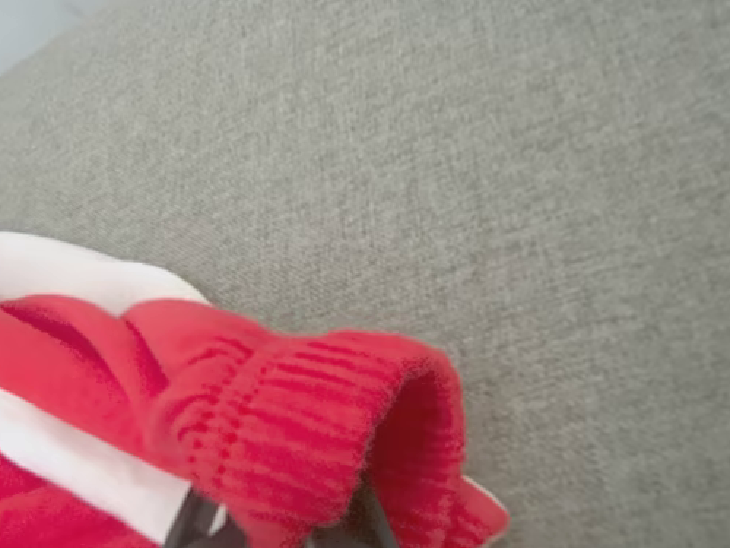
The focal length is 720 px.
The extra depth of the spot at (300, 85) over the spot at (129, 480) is 6.2 cm.
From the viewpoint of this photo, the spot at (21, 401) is 12.1 cm away.
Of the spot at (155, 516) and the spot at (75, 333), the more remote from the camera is the spot at (75, 333).
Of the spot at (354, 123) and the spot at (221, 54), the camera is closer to the spot at (354, 123).
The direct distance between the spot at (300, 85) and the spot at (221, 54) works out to 3.6 cm.
